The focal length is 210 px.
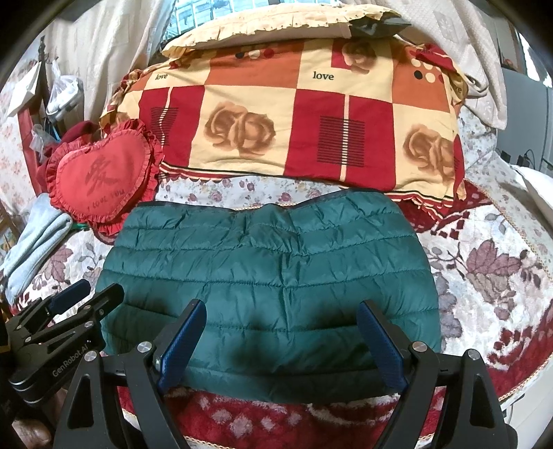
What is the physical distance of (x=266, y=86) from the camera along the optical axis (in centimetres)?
45.1

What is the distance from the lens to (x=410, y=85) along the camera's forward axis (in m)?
0.380

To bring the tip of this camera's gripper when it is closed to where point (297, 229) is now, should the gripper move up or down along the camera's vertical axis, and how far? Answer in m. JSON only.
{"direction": "up", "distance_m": 0.057}

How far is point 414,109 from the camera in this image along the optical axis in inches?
15.93

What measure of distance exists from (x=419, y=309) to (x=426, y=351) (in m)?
0.126

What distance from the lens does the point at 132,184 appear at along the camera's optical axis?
512 millimetres

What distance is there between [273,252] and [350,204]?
123mm

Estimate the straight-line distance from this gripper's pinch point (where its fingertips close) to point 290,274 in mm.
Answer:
83

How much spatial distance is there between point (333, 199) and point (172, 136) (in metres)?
0.517

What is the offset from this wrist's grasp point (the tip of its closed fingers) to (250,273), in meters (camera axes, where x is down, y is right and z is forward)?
(-0.009, -0.029, 0.076)

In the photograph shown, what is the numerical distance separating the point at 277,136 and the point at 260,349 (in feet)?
1.599

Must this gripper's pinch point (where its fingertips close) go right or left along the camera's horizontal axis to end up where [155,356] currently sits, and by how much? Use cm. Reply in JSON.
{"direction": "left", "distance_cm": 5.0}

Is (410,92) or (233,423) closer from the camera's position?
(233,423)

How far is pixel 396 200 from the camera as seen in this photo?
0.473m

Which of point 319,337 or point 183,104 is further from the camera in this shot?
point 183,104

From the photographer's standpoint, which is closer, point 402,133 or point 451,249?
point 451,249

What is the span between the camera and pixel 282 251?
23.6 centimetres

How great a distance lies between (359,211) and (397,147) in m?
0.347

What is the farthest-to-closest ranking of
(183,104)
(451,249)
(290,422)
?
(183,104) > (451,249) > (290,422)

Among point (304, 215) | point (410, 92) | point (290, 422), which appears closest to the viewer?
point (290, 422)

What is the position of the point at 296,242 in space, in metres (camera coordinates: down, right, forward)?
(-0.003, 0.021, 0.249)

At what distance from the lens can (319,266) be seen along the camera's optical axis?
0.705 ft

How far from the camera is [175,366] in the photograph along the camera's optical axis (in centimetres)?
7.3

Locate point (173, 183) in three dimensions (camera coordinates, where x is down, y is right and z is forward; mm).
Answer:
(-181, -306, 554)

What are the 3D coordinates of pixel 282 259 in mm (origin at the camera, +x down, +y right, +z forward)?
(15, 5, 223)

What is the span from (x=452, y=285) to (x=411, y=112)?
0.458 m

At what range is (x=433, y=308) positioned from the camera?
16.0cm
